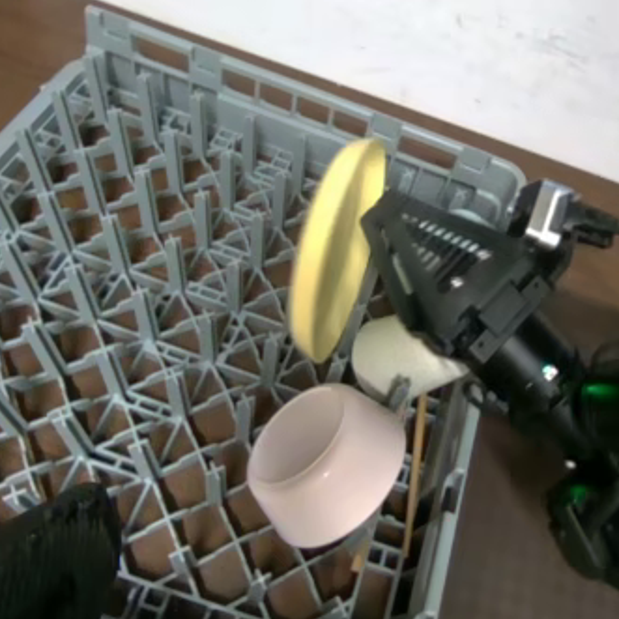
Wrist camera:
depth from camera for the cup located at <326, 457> Somewhere near 0.395 m.
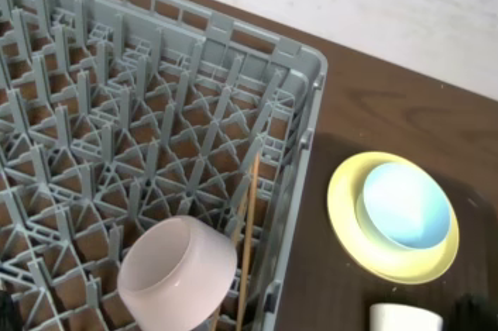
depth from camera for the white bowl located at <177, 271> Somewhere near 0.396 m.
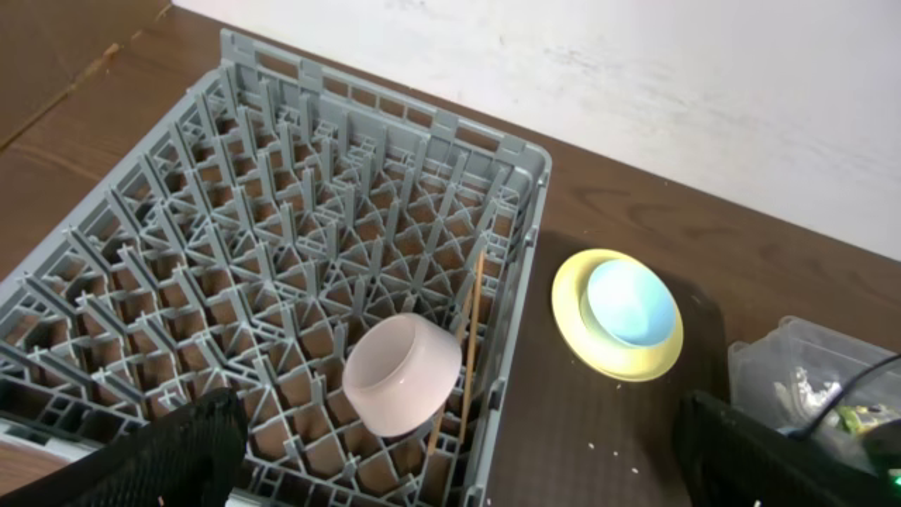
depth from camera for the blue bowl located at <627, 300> Somewhere near 0.612 m.
